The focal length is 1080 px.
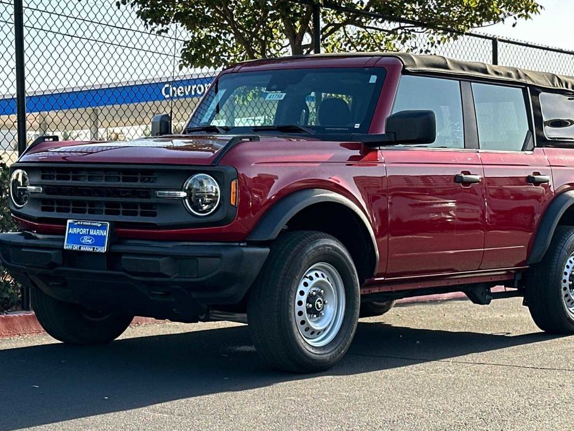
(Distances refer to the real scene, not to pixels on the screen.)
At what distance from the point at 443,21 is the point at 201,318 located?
692 cm

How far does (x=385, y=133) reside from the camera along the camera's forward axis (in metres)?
6.79

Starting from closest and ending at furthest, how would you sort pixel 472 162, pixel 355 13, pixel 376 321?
pixel 472 162
pixel 376 321
pixel 355 13

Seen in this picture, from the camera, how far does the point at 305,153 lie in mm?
6390

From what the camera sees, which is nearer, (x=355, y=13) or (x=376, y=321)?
(x=376, y=321)

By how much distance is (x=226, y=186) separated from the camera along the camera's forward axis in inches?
232

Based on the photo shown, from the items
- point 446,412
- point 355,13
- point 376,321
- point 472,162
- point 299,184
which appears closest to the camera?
point 446,412

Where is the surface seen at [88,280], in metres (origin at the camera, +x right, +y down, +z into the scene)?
(-1.15, 0.38, 6.26)

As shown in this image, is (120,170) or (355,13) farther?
(355,13)

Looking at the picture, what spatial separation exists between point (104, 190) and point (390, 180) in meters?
1.81

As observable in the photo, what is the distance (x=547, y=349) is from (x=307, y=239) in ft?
7.46

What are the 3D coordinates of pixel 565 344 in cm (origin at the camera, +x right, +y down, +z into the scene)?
(202, 93, 781)

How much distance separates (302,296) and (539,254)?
2489 millimetres

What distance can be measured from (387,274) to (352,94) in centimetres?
124

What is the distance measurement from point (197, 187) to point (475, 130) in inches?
104

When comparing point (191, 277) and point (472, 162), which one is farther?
point (472, 162)

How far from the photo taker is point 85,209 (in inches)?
250

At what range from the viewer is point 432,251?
7168 mm

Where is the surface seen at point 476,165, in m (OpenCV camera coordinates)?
(1.32, -0.35, 7.52)

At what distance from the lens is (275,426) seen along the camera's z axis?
499 centimetres

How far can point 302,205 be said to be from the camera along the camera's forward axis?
6156 millimetres

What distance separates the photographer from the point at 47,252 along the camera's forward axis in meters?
6.32

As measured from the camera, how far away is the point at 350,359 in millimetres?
7028
